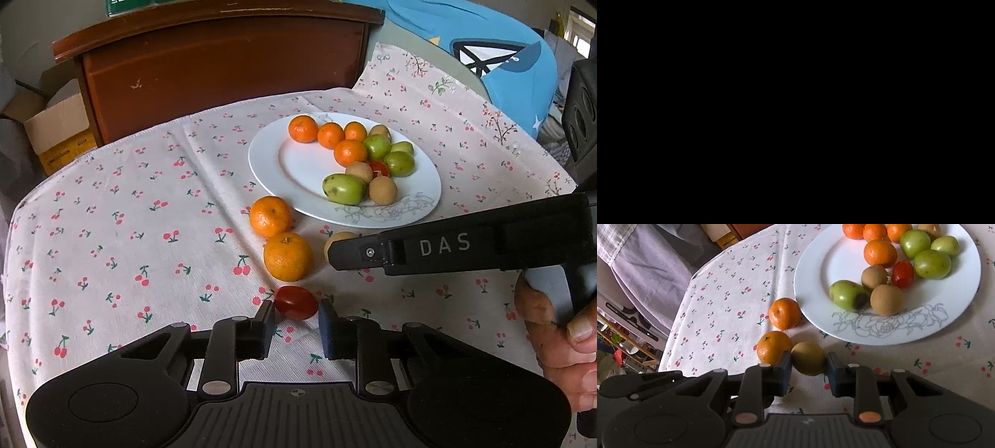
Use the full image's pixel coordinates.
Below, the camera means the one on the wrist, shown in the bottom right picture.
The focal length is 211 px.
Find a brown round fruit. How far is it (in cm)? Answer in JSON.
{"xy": [809, 358], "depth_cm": 13.1}
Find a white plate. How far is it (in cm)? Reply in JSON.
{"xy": [816, 275], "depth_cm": 23.3}
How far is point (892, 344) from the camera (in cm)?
14.6
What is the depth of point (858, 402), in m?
0.066
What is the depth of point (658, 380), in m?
0.140
